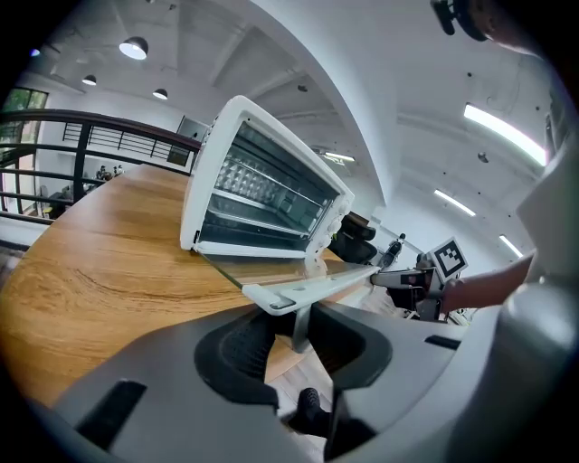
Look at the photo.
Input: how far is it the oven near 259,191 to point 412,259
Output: About 5.23m.
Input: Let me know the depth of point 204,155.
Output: About 0.16m.
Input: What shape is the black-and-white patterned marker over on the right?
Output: Square
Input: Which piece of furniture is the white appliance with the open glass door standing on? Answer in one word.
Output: Table
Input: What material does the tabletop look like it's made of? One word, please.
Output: Wood
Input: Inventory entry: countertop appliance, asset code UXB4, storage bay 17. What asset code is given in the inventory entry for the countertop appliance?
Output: Asset code UXB4
